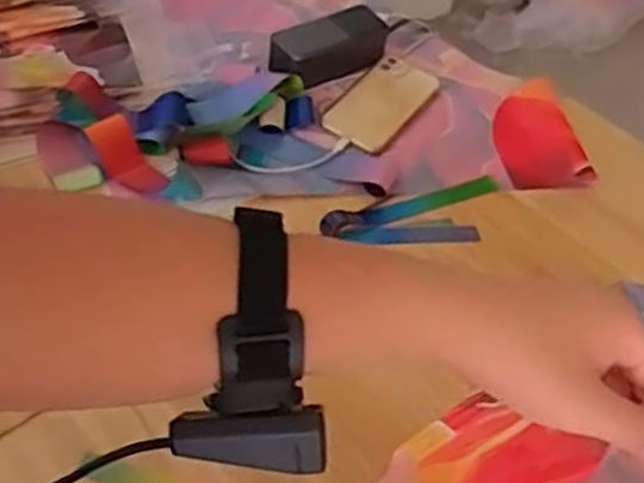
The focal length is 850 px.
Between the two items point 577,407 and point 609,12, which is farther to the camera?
point 609,12

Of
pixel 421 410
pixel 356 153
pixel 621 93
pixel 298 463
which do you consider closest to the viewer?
pixel 298 463

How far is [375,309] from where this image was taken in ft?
1.209

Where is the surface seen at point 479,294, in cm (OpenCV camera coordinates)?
(7.0, 2.4, 37.7)

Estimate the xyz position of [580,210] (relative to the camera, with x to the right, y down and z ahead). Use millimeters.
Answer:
(258, -30, 844)

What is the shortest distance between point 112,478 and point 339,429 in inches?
6.57

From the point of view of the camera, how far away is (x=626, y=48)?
1.849 m

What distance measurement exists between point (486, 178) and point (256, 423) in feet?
1.771

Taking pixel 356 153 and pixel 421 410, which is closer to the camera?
pixel 421 410

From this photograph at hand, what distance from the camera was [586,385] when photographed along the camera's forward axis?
384 mm

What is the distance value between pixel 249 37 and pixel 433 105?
0.736 ft

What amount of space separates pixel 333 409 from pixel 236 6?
56.8 cm

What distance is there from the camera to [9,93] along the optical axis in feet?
2.721

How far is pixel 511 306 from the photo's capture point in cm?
37.6

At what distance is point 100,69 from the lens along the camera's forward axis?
34.62 inches

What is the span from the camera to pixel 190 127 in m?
0.804

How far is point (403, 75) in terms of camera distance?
3.101ft

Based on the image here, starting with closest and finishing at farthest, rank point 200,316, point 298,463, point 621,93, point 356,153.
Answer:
point 200,316 → point 298,463 → point 356,153 → point 621,93

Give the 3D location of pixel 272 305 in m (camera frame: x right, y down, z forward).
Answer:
(-0.021, 0.027, 0.355)

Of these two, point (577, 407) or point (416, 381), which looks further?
point (416, 381)

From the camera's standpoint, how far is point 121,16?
35.84 inches

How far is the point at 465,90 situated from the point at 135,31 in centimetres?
36.7

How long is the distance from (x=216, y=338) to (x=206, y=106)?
0.543 metres
